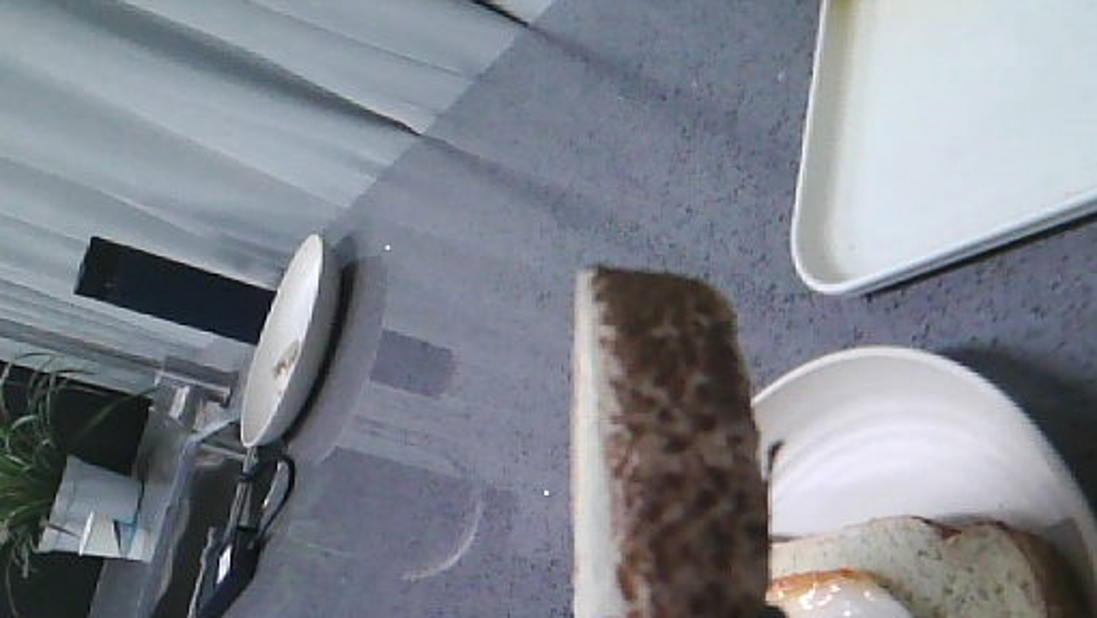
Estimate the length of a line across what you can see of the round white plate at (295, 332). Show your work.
Real size ≈ 19.0 cm
Edges: (257, 445), (326, 252)
Size in the image = √((326 − 257)² + (445 − 252)²) = 205 px
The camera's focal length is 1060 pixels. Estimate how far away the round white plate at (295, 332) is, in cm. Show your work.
Depth = focal length × real size / size in the image = 1060 × 19.0 / 205 = 98.2 cm
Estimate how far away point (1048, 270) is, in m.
0.29
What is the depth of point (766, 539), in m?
0.10
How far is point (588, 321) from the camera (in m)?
0.11
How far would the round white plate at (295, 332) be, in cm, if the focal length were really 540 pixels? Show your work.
Depth = focal length × real size / size in the image = 540 × 19.0 / 205 = 50.0 cm
